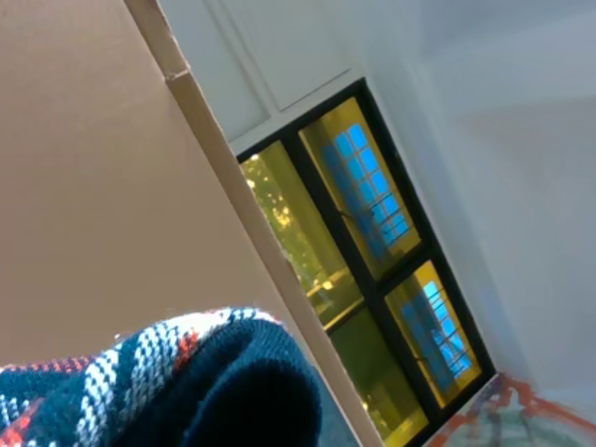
* **the spot at pixel (x=371, y=80) camera depth:** 1.72 metres.
* **farther one between the spot at pixel (x=126, y=103) and the spot at pixel (x=316, y=209):** The spot at pixel (x=316, y=209).
* **dist the spot at pixel (x=349, y=252) to the spot at pixel (x=316, y=209):** 0.22 metres.
* **the spot at pixel (x=349, y=252) z distance from camera:** 1.81 metres.
